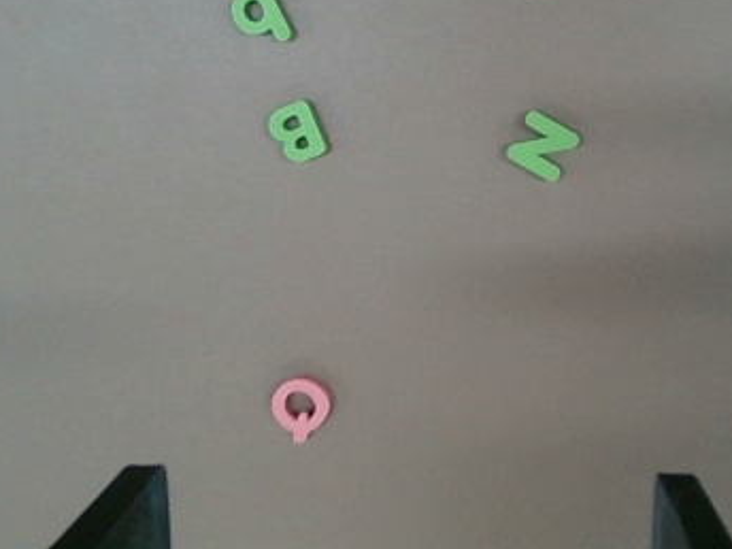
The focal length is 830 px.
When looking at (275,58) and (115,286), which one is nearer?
(275,58)

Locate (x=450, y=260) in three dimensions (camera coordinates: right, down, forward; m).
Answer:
(0.048, -0.008, 0.463)

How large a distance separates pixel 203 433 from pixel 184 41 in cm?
22.6

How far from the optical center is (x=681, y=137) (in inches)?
16.90

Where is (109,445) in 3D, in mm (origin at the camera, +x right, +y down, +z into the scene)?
(-149, 100, 518)

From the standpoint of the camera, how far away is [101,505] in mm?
148

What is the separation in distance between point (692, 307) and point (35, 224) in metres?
0.375

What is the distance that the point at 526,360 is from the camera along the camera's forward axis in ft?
1.549

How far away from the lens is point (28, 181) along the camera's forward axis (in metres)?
0.482

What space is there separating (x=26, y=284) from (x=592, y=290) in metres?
0.323

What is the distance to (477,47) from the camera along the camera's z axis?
43.2cm

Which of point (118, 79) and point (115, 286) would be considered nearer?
point (118, 79)

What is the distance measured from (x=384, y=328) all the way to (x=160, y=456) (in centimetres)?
15.6

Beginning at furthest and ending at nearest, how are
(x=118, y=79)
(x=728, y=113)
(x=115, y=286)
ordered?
(x=115, y=286) > (x=118, y=79) > (x=728, y=113)

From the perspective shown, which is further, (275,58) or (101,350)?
(101,350)

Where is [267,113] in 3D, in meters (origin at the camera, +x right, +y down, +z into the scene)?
(-0.053, -0.088, 0.455)

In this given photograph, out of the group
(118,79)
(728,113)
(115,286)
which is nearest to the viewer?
(728,113)

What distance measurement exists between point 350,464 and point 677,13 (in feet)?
1.039

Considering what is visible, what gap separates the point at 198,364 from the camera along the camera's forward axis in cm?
49.8

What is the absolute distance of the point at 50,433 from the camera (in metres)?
0.520

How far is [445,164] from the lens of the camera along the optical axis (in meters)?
0.450

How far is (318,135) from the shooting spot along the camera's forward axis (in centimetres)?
44.8

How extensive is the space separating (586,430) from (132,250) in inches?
11.02
